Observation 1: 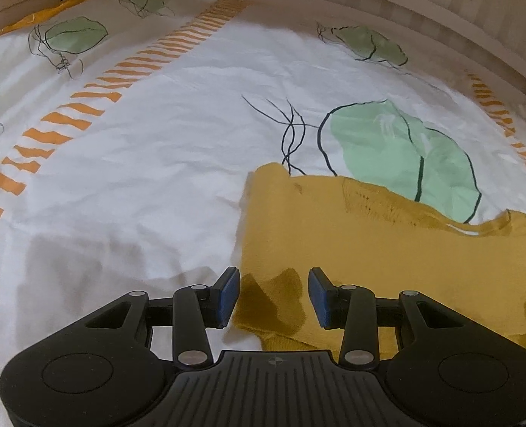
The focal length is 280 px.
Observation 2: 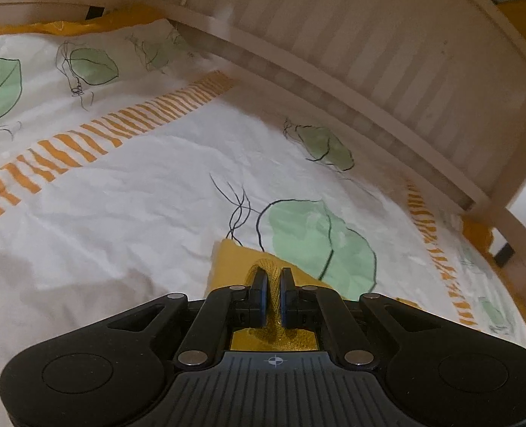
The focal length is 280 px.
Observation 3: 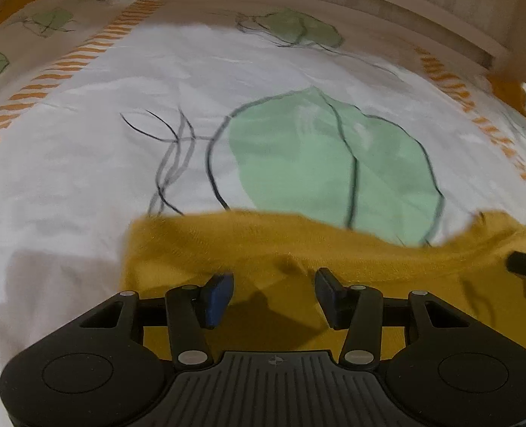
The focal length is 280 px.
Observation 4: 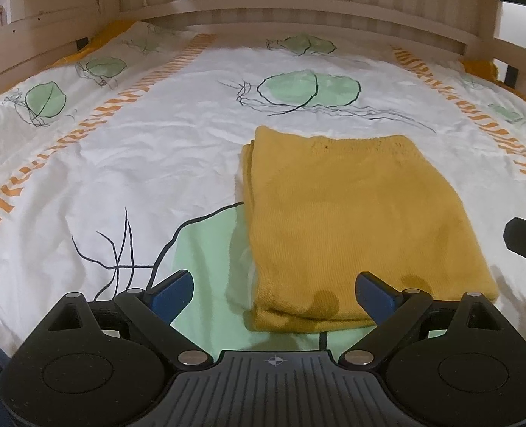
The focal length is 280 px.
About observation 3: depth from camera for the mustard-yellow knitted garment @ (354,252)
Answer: 172 millimetres
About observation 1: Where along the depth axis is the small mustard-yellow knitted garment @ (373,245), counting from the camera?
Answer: 206 millimetres
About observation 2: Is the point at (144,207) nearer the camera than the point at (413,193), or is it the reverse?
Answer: The point at (144,207)
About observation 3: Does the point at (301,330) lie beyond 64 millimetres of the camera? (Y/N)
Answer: Y
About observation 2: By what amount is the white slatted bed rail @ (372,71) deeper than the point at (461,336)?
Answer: 879 millimetres
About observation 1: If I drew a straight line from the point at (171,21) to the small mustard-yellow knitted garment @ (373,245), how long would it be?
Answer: 634 millimetres
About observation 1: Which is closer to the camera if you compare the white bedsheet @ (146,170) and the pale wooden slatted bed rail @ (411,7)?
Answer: The white bedsheet
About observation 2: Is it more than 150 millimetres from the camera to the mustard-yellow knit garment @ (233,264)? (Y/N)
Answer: Y
